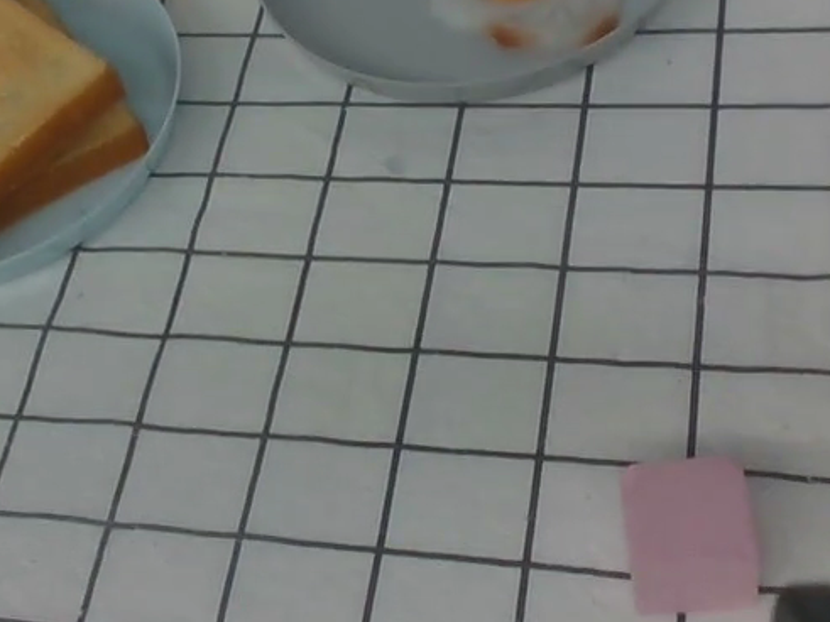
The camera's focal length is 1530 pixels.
The pink block located at (687, 534) measures 0.04 m across.
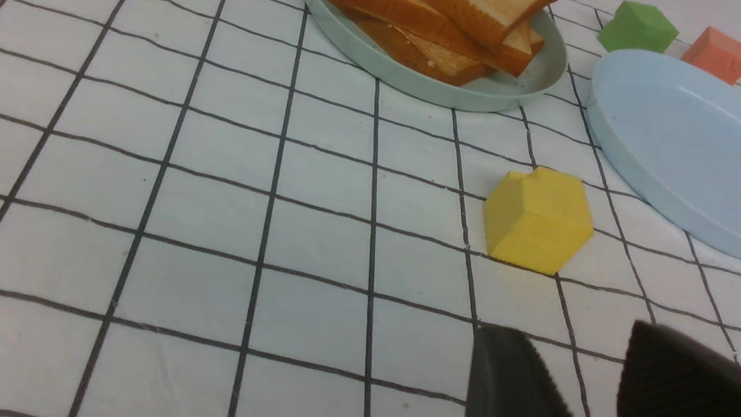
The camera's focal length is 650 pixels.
The yellow block located at (537, 220) measures 0.05 m across.
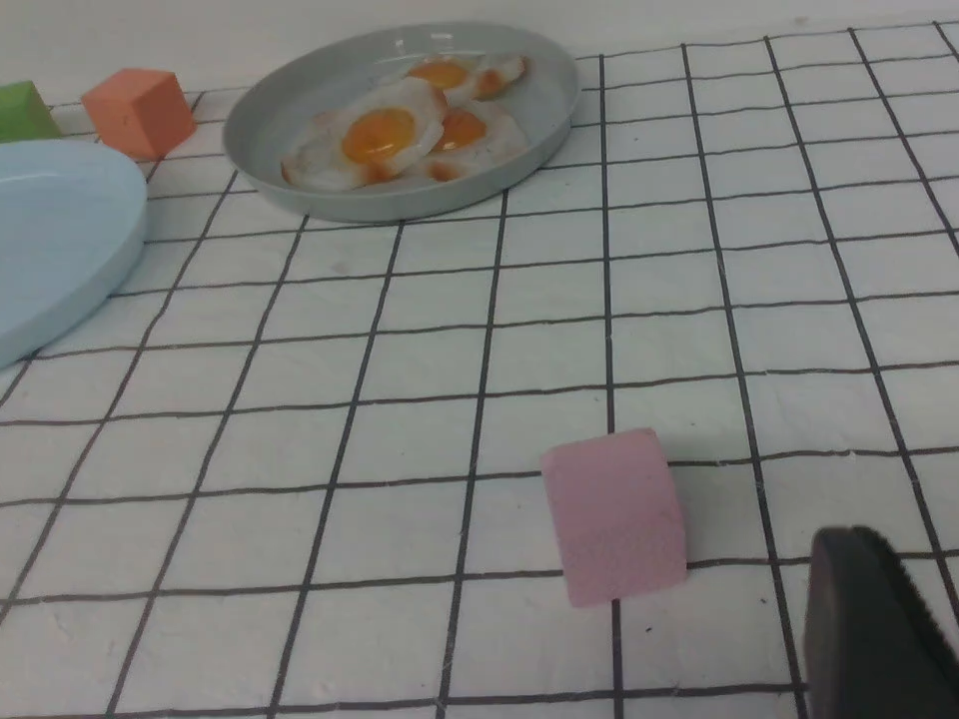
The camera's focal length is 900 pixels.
The pink cube located at (613, 514) measures 0.04 m across.
